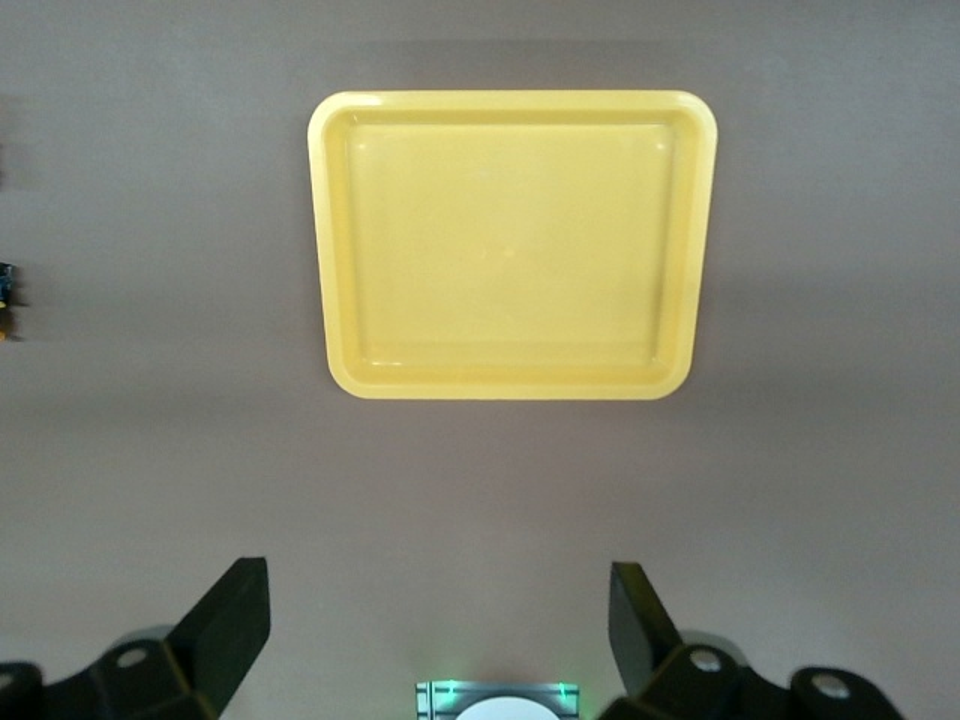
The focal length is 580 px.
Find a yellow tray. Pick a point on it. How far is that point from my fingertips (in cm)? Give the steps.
Where the fingertips would meet: pixel (445, 573), depth: about 16.4 cm
Yellow tray: pixel (510, 390), depth: about 54.5 cm
Forward = object depth - fingertip depth = 54.5 - 16.4 = 38.1 cm
Right of the fingertips: about 3.6 cm
Down from the fingertips: about -3.3 cm
Distance = sqrt(forward^2 + right^2 + down^2) = sqrt(38.1^2 + 3.6^2 + (-3.3)^2) = 38.4 cm
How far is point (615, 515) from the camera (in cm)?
61.0
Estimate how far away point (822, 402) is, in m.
0.564
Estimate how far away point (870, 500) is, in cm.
59.7
